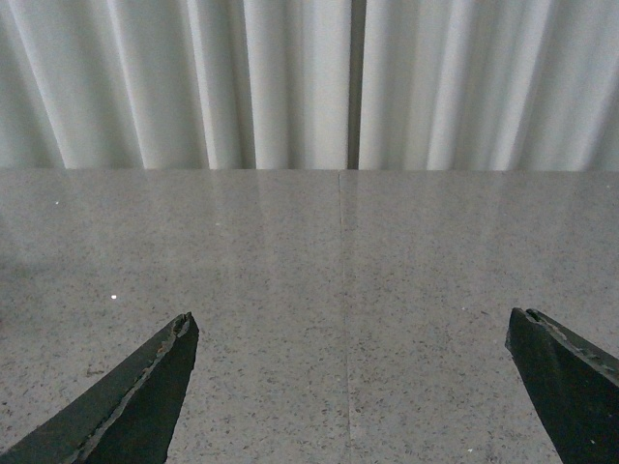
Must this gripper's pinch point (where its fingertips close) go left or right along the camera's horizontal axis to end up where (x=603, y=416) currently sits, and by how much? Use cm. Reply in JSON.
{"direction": "right", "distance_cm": 4.7}

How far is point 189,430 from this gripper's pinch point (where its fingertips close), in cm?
20.2

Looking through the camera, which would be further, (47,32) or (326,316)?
(47,32)

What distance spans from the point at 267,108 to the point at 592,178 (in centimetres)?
54.1

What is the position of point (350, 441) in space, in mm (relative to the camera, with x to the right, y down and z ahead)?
(26, 131, 244)

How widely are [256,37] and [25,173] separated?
17.45 inches

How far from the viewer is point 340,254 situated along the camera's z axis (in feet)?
1.401

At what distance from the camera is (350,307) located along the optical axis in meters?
0.353

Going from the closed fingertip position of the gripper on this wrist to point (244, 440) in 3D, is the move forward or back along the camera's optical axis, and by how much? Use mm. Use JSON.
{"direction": "forward", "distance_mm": 145}

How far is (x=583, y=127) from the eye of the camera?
24.58 inches

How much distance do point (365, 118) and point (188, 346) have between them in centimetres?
58.4

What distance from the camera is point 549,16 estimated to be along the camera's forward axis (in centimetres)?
54.0

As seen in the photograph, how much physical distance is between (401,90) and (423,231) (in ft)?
0.882

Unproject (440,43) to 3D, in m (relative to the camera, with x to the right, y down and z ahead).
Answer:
(0.195, -0.288, 0.571)

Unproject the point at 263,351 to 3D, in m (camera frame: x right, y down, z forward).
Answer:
(-0.037, 0.092, 0.307)

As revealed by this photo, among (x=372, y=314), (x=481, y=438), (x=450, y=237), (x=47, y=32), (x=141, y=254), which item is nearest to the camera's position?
(x=481, y=438)

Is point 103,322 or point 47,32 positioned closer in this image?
point 103,322

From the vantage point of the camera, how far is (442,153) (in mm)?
645

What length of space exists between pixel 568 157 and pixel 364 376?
1.949 ft

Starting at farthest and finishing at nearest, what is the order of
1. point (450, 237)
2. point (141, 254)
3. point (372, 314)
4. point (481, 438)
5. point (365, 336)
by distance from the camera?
1. point (450, 237)
2. point (141, 254)
3. point (372, 314)
4. point (365, 336)
5. point (481, 438)

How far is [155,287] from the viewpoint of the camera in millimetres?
378

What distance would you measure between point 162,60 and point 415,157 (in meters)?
0.439

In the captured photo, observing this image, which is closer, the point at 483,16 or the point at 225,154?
the point at 483,16

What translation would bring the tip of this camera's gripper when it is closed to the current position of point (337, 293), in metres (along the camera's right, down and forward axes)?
(0.018, 0.032, 0.270)

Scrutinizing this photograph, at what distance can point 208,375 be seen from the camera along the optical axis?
0.941ft

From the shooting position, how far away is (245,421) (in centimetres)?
25.5

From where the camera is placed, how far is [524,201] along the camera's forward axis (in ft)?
1.793
